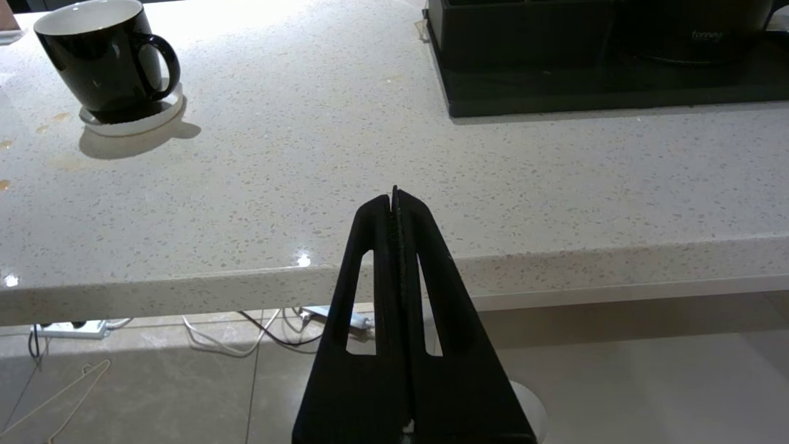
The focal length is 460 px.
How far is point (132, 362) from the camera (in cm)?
122.0
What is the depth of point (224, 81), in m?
0.453
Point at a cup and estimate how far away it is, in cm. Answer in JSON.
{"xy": [102, 53], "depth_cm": 38.0}
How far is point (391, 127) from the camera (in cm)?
38.8
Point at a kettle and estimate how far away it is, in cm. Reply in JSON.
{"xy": [696, 10], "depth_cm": 43.1}
